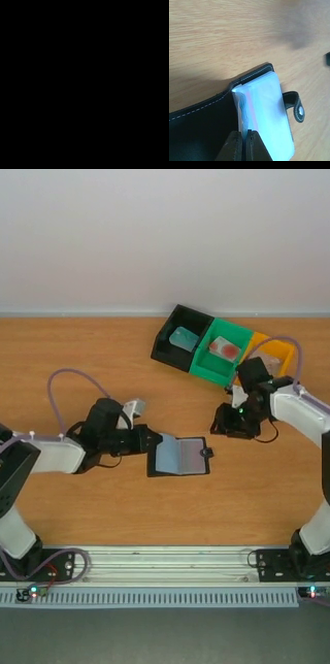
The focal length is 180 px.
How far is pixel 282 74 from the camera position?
22.7 cm

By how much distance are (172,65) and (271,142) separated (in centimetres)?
11.5

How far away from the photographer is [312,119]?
283 millimetres

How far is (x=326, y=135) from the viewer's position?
0.32 m

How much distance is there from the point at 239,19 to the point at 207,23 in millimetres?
42

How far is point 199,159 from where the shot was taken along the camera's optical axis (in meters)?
0.12

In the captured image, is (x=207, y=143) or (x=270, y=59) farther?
(x=270, y=59)

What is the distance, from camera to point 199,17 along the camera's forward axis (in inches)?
5.55

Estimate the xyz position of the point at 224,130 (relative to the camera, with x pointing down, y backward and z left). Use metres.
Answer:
(0.038, -0.138, 0.019)

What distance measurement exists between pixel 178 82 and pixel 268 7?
0.498 feet

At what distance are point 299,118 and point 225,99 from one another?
0.09 meters

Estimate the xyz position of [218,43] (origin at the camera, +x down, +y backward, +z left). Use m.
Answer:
(-0.032, -0.153, 0.027)

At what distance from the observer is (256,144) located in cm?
7.6

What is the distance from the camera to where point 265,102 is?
174mm

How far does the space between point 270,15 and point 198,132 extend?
166 mm

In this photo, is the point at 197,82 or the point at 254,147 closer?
the point at 254,147

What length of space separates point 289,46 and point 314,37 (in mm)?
105

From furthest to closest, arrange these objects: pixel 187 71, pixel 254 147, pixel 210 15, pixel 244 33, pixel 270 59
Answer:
pixel 270 59 > pixel 244 33 > pixel 210 15 > pixel 187 71 > pixel 254 147

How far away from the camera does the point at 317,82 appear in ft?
1.04

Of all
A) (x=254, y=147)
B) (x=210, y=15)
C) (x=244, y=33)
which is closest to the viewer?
(x=254, y=147)

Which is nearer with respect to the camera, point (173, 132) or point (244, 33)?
point (173, 132)

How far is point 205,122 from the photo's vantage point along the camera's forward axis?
12.6 centimetres

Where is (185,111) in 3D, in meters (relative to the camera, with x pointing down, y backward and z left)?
(0.020, -0.118, 0.043)
